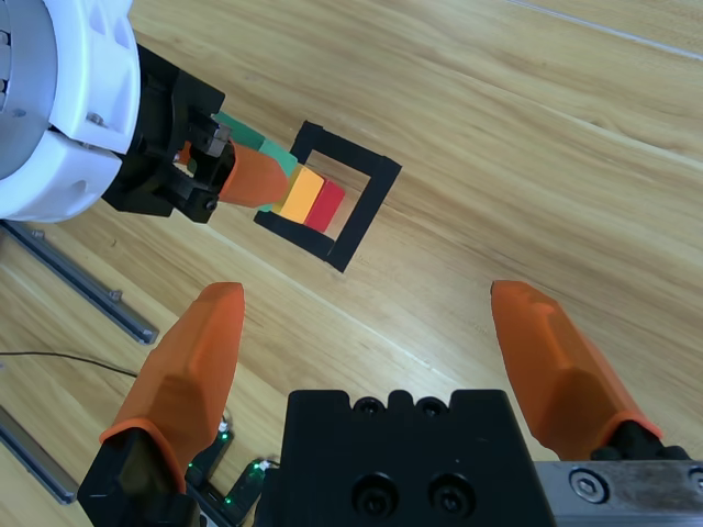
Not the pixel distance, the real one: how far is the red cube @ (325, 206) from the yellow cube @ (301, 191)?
approx. 1.8 inches
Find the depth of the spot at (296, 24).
approx. 15.7 inches
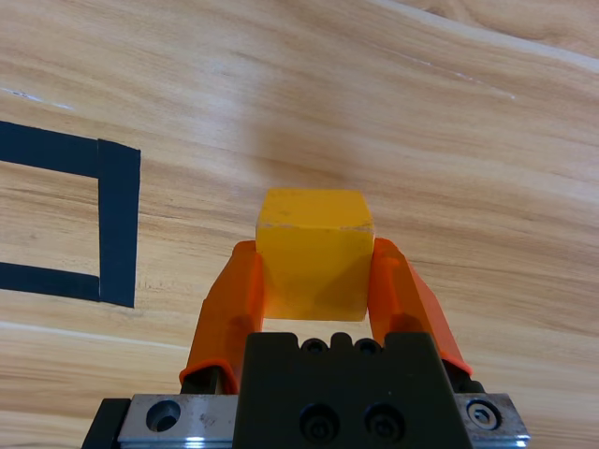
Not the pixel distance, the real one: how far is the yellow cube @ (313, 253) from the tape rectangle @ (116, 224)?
approx. 4.8 inches
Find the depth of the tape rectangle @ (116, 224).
approx. 7.7 inches
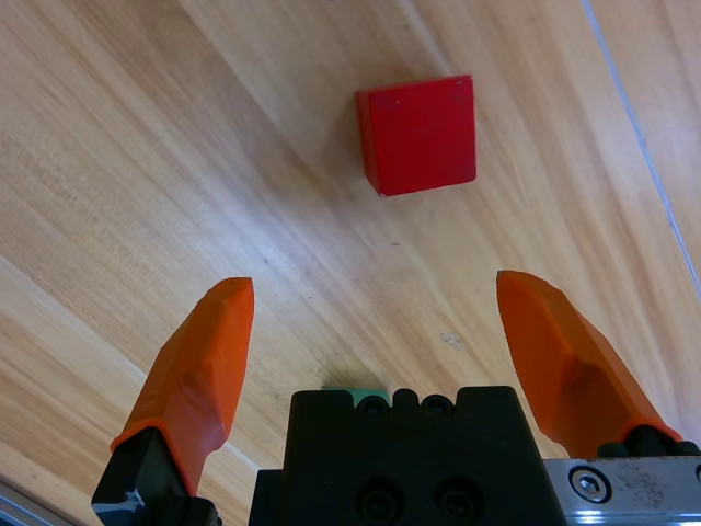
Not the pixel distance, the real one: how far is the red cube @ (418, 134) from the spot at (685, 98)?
approx. 6.0 inches
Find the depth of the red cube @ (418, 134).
approx. 6.4 inches
